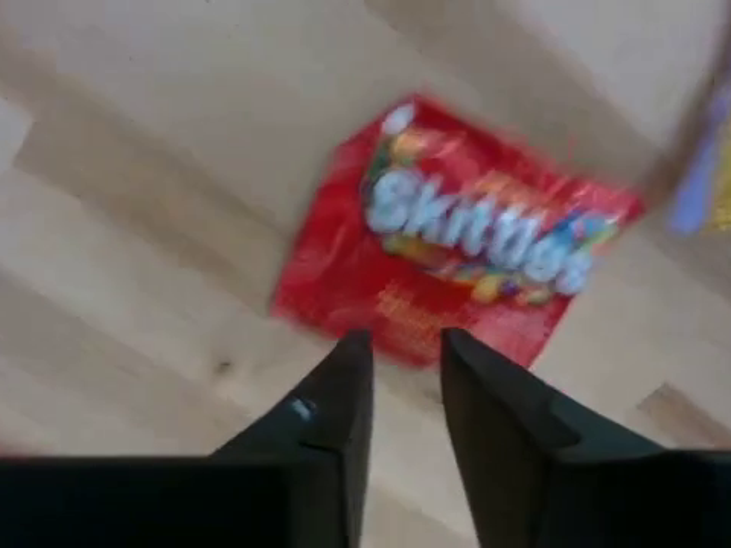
If you want to line up with the red candy packet near <456, 236>, is it a left or a right move?
right

how about the red candy packet near <456, 236>, up or down from the gripper's centerline in the gripper cam?
up

Compute the depth of the red candy packet near <456, 236> in camera coordinates.
about 0.125 metres

